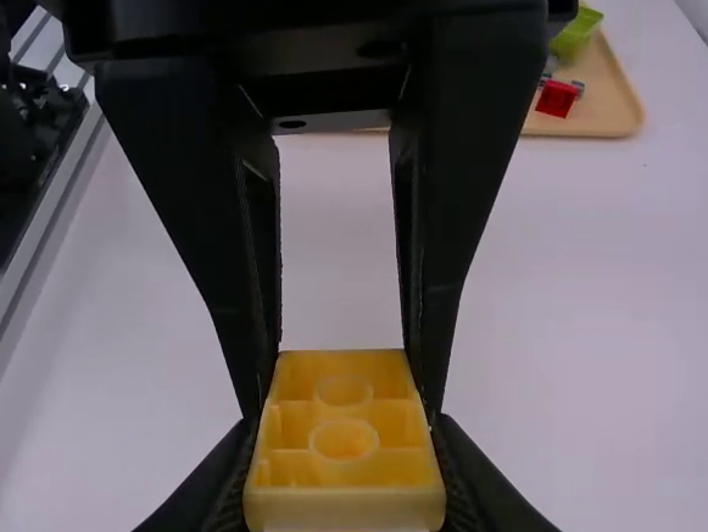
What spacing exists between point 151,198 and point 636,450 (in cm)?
33.9

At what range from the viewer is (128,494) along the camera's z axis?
0.286 metres

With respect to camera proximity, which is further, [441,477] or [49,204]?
[49,204]

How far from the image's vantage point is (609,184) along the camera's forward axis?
44.3 centimetres

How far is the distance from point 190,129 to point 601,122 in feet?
1.673

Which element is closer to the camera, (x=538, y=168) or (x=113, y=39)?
(x=113, y=39)

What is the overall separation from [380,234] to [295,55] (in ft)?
1.054

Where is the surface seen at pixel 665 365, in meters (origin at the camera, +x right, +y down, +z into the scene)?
(0.223, 0.071, 0.342)

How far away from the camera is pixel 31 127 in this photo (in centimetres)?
39.1

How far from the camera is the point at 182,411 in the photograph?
31.6cm

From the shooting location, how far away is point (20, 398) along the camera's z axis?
1.041 feet

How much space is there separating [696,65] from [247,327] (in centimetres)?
66.8

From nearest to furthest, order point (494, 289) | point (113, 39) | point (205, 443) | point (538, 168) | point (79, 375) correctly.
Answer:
point (113, 39)
point (205, 443)
point (79, 375)
point (494, 289)
point (538, 168)

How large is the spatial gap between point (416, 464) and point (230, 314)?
44mm

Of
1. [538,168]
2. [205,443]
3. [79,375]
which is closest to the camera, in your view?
[205,443]

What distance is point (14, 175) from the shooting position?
1.192 feet

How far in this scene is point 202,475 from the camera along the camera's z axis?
0.225 feet

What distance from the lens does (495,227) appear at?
1.348 feet

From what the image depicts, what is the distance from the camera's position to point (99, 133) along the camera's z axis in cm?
45.6

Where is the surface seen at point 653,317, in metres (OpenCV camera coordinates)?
(0.227, 0.039, 0.364)

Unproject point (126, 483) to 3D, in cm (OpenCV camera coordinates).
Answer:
(-14.1, 13.4, 28.9)

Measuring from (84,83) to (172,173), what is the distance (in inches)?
18.90

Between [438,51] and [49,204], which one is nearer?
[438,51]
